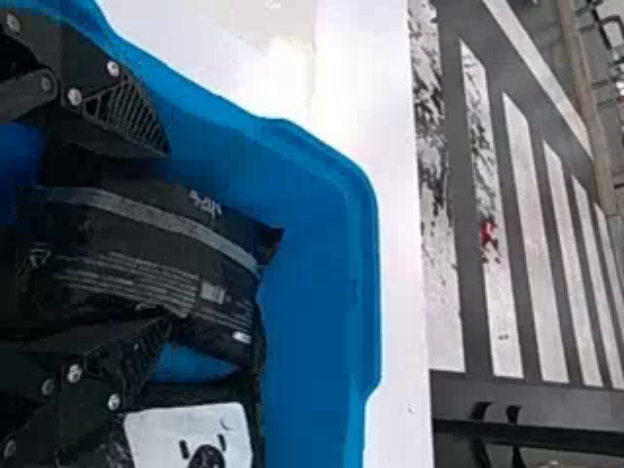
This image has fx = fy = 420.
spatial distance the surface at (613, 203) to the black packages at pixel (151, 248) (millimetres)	6647
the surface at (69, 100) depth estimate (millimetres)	124
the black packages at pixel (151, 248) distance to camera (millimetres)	173
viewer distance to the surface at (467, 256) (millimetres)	2282
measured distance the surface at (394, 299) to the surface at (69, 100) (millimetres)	299
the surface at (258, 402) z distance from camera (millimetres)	231
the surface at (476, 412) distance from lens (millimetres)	1986
